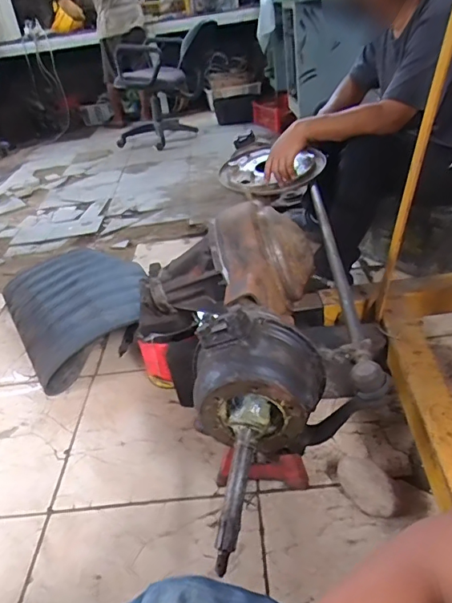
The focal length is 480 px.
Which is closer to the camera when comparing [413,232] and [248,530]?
[248,530]

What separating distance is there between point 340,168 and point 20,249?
1.409 m

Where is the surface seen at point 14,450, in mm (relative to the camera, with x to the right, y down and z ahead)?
(-473, 331, 1072)

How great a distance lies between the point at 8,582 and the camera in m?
0.817

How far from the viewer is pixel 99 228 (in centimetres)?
212.2

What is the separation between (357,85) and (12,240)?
155.2 cm

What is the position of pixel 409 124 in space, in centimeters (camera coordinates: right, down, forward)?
(45.7, -44.1, 120.1)

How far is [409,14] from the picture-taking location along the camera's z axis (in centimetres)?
107.0

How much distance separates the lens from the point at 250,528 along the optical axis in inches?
33.47

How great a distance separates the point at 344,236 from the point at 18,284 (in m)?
1.124

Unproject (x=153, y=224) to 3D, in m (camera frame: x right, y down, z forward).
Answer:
(-0.309, -0.326, 2.051)

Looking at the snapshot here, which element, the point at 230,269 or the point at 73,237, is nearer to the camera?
the point at 230,269

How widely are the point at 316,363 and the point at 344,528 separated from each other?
33.4 cm

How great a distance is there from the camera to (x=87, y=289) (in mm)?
1352

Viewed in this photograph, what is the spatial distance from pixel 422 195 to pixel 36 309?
1.167 meters

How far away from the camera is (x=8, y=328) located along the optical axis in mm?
1511

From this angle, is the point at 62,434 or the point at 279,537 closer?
the point at 279,537

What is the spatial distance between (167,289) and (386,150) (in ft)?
2.275

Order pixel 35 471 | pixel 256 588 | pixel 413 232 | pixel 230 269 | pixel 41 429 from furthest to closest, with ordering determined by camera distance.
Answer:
1. pixel 413 232
2. pixel 41 429
3. pixel 35 471
4. pixel 230 269
5. pixel 256 588

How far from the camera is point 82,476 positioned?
1.000 meters

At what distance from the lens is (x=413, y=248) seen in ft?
4.839

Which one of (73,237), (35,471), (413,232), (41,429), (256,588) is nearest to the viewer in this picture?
(256,588)

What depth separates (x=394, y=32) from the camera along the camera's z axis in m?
1.148
